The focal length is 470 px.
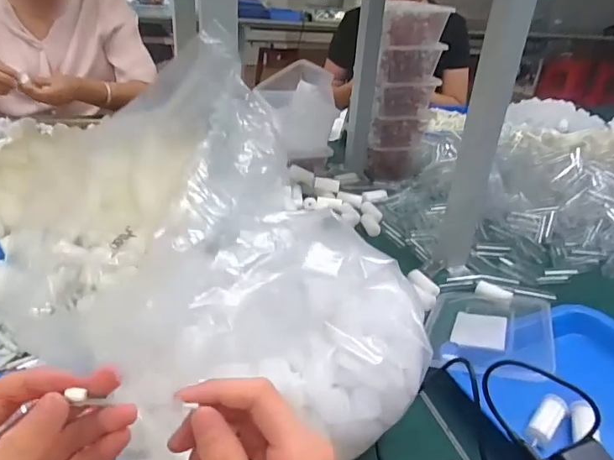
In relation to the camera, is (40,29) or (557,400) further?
(40,29)

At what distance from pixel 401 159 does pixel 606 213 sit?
1.181ft

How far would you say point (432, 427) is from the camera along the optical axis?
0.42 metres

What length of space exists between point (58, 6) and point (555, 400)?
1.29m

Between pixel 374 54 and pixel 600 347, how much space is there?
0.55 m

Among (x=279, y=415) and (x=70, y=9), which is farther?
(x=70, y=9)

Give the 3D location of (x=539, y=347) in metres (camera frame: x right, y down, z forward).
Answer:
(0.218, 0.110, 0.438)

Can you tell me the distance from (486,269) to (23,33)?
117.6 centimetres

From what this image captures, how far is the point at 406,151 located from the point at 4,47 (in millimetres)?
988

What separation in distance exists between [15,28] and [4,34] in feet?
0.12

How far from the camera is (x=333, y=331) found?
34.3 centimetres

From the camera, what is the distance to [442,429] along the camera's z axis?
0.41 m

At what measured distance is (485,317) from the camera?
1.635 ft

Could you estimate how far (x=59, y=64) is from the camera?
1.18 m

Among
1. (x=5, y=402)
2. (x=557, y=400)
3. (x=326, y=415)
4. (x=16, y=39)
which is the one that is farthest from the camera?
(x=16, y=39)

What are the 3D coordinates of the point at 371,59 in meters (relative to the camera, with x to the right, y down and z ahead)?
(0.109, -0.288, 0.800)

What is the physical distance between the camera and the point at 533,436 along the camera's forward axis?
0.38 metres

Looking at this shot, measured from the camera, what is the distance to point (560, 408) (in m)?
0.40

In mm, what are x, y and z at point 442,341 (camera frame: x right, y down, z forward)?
(132, 109, 458)

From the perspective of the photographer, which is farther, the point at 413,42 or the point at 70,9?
the point at 70,9

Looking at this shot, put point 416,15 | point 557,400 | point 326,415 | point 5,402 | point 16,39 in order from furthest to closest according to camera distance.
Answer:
point 16,39
point 416,15
point 557,400
point 326,415
point 5,402

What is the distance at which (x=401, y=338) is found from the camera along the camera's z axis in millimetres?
347

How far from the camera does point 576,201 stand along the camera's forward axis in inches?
29.31
